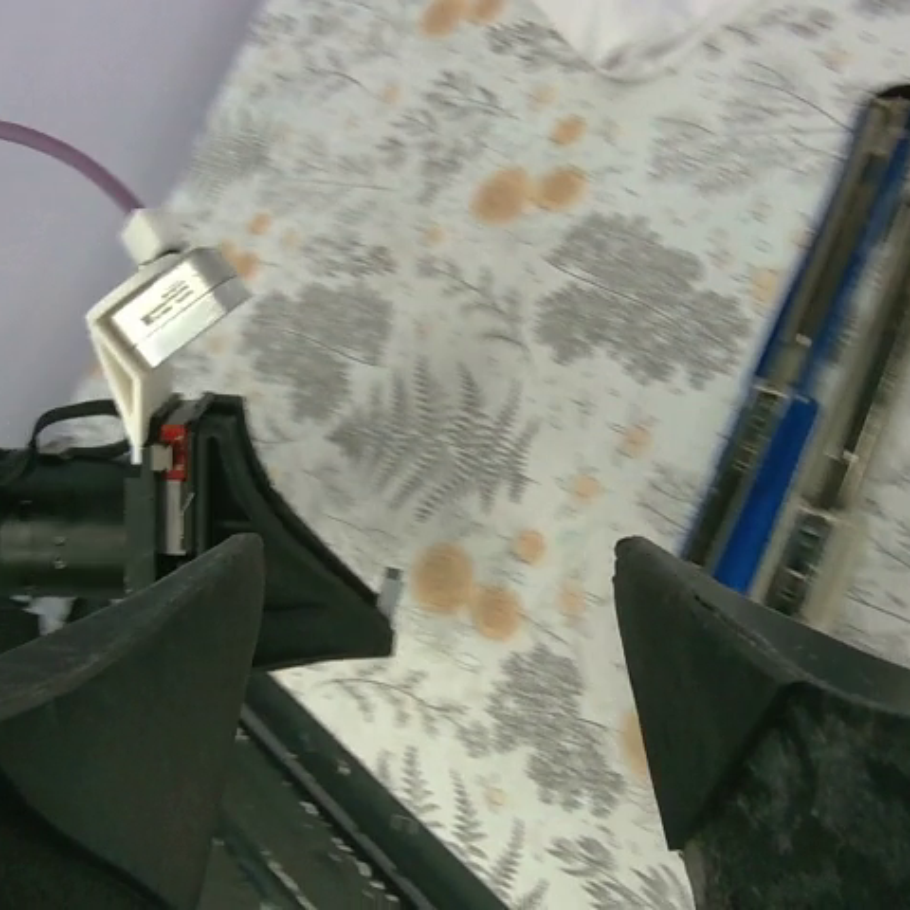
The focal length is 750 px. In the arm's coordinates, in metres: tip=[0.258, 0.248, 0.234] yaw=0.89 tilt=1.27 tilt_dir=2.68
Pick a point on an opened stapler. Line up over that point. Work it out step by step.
Opened stapler: pixel (776, 465)
Where the gripper would land: (737, 643)
Offset right in the image ~ 0.030 m
Offset up in the image ~ 0.071 m
Image right, in the arm's axes = (cos(yaw), sin(yaw)) = (cos(0.89), sin(0.89)) = (0.629, 0.777)
Image up, in the arm's axes = (-sin(yaw), cos(yaw)) = (-0.777, 0.629)
Move = offset right * image right + offset up * image up = 0.030 * (0.629, 0.777) + 0.071 * (-0.777, 0.629) = (-0.036, 0.068) m
Target = tip + move = (0.258, 0.248) + (-0.036, 0.068) = (0.222, 0.316) m
Length of the move = sqrt((-0.036)**2 + 0.068**2) = 0.077 m
Already lined up (within 0.02 m)? 0.077 >= 0.02, so no
